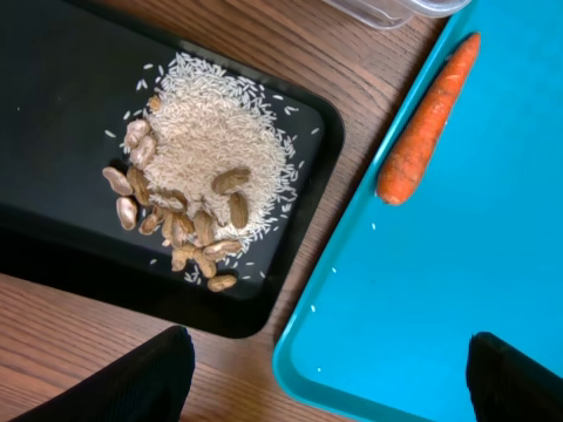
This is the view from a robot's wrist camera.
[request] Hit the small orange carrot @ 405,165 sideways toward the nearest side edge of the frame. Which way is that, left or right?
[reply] right
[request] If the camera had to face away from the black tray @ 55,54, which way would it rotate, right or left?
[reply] right
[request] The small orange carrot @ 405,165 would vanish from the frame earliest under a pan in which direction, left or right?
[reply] left
